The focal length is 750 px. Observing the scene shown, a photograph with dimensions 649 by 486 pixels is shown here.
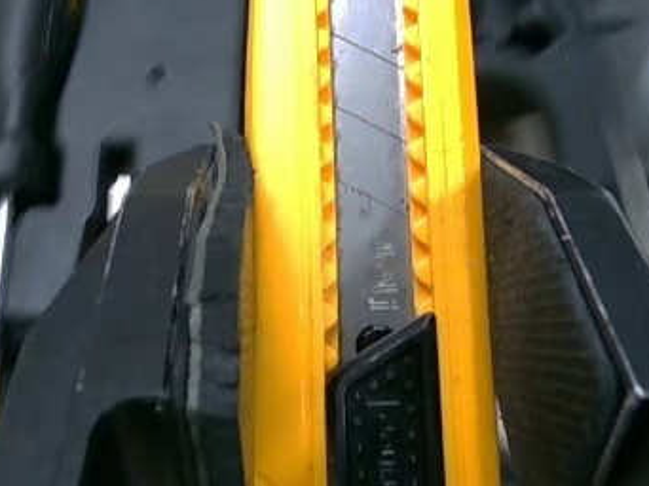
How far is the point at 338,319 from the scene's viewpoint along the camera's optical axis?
8.8cm

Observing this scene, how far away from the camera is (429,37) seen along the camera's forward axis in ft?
0.320

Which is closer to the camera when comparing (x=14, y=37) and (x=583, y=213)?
(x=583, y=213)

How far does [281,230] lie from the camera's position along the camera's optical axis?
88mm

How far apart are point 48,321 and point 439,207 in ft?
0.156

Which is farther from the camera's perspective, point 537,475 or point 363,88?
point 363,88

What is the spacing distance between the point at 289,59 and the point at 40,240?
75 millimetres

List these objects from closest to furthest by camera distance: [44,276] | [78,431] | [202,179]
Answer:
[78,431], [202,179], [44,276]

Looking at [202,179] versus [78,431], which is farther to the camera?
[202,179]

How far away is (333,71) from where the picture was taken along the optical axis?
0.321ft

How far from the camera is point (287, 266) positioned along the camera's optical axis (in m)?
0.086

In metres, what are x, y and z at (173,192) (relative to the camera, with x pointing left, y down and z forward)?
(0.016, -0.005, 0.078)

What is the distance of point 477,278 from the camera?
3.46 inches

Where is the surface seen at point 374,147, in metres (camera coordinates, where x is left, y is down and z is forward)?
(-0.006, -0.012, 0.096)

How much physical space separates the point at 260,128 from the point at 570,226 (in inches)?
1.59

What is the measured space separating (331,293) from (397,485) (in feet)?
0.074

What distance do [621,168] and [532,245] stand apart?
0.273 feet

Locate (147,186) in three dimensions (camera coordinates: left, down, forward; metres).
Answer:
(0.019, -0.006, 0.079)

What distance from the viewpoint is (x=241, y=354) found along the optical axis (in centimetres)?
6.3

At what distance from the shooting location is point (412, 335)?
8.7 cm

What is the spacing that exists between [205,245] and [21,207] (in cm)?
9.2

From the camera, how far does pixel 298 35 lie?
0.096 m

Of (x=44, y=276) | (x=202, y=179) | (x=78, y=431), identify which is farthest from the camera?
(x=44, y=276)
